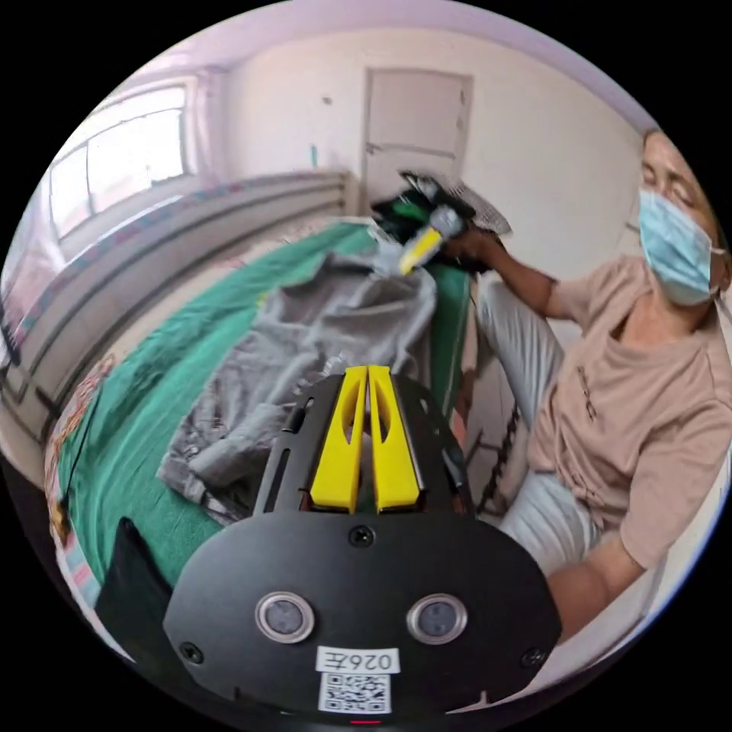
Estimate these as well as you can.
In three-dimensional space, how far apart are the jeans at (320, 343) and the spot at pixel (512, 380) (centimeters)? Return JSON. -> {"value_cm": 55.6}
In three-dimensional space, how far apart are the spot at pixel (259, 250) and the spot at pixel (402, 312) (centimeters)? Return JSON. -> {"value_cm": 88.2}
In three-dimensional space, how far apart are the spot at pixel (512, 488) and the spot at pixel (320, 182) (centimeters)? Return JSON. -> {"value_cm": 308.5}
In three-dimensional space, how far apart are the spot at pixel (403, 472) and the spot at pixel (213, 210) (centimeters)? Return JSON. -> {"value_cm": 191.9}
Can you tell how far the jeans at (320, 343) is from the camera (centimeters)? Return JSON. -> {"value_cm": 42.9}
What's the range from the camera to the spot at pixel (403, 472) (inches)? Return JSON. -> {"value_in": 2.7}
